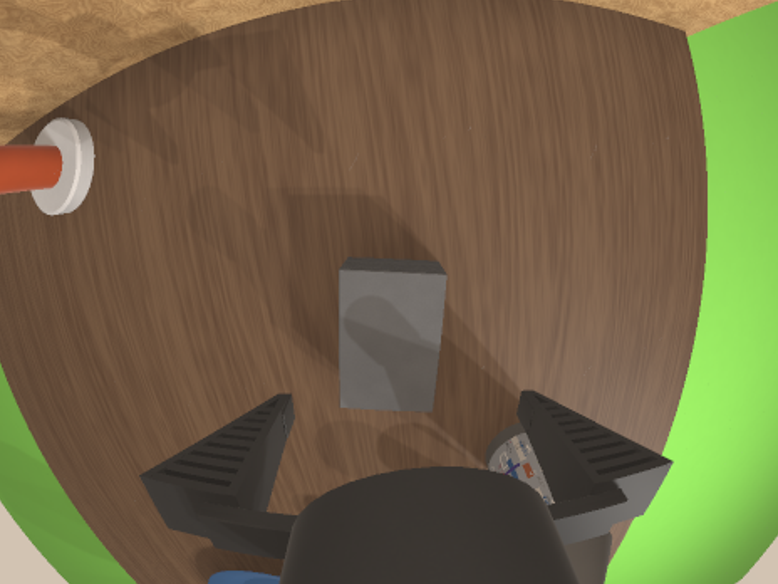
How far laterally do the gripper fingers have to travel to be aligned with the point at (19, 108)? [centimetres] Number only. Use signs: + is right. -34.2
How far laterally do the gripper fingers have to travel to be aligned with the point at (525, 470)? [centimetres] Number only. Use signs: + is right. +9.4
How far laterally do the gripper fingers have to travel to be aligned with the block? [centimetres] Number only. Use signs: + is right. -0.7
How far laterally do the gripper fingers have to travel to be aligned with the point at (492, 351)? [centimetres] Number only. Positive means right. +7.2
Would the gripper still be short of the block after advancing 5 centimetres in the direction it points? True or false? true
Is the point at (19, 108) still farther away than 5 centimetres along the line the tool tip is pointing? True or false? true
